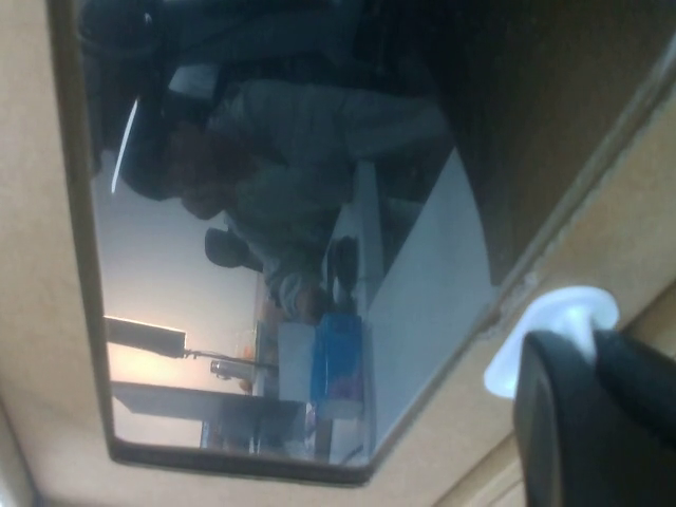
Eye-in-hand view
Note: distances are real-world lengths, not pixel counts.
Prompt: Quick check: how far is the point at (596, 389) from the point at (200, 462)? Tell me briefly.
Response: Approximately 4.9 inches.

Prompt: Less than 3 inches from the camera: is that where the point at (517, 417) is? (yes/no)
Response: no

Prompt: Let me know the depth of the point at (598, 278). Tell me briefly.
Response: Looks like 4.4 inches.

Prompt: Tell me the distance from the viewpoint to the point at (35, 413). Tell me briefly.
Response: I'd estimate 6.3 inches.

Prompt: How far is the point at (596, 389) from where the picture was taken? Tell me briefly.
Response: 3.5 inches.

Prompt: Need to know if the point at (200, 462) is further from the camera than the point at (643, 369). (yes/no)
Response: yes

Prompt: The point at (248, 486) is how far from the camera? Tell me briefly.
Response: About 7.6 inches.

